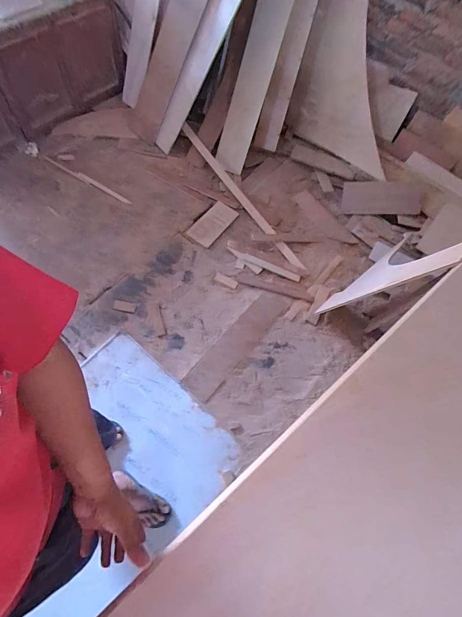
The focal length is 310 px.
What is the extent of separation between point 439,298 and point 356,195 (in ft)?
4.246

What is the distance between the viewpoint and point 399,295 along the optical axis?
1654 mm

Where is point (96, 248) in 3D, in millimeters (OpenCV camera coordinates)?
(-677, -309, 1543)

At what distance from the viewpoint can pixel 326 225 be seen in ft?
5.882

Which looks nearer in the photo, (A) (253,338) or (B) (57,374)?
(B) (57,374)

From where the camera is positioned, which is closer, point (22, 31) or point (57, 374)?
point (57, 374)

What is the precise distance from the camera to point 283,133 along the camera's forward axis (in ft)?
5.936

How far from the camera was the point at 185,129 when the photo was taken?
5.748ft

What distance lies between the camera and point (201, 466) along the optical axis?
4.191ft

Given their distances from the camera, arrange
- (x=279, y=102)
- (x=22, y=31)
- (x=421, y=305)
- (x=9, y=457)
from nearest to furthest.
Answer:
(x=9, y=457), (x=421, y=305), (x=22, y=31), (x=279, y=102)

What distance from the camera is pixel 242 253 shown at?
1614mm

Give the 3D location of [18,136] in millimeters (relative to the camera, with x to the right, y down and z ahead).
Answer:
(-1123, -914, 1578)

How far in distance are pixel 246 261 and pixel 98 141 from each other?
3.611 ft

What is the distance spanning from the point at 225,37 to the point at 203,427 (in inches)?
71.57

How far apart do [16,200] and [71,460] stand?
1.544 metres

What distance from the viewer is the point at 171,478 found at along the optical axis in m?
1.240

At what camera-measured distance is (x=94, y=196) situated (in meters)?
1.616

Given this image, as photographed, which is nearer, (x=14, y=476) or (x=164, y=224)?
(x=14, y=476)

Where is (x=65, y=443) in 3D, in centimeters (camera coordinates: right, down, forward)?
(-23.4, 18.8, 45.1)

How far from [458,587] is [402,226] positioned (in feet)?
5.307

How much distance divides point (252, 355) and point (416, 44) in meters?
1.674

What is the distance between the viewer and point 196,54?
5.024 ft

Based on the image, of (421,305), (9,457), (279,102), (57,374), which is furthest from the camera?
(279,102)
